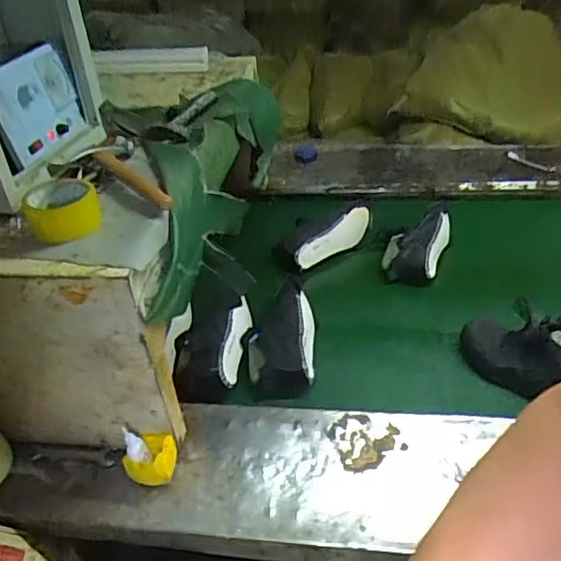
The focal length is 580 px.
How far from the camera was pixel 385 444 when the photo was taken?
2.952 ft

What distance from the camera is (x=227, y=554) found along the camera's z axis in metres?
0.815

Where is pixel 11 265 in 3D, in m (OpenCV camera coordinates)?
(-0.348, -0.020, 0.755)

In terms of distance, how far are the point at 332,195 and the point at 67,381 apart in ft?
2.906

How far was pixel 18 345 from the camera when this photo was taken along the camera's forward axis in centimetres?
81.1

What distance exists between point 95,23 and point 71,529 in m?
2.158

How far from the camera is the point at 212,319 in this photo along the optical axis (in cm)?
103.9

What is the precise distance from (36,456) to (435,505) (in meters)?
0.615

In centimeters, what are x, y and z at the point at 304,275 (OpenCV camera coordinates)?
(5.3, -1.0, 127.9)

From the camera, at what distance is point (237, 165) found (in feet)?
4.057

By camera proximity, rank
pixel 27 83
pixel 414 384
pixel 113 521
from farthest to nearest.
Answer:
pixel 414 384 > pixel 27 83 > pixel 113 521

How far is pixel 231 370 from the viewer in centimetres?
105.8

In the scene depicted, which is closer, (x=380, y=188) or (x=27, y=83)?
(x=27, y=83)

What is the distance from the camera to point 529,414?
0.378 m

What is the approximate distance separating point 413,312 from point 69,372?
0.776m

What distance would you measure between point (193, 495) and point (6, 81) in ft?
2.210

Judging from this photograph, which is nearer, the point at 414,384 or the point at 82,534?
the point at 82,534

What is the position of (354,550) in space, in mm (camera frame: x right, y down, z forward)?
(99, 360, 778)

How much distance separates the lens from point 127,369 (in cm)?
80.7

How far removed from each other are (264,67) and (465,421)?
2076mm

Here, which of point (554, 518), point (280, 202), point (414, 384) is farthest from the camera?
point (280, 202)

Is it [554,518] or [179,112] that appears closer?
[554,518]

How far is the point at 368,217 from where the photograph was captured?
55.28 inches
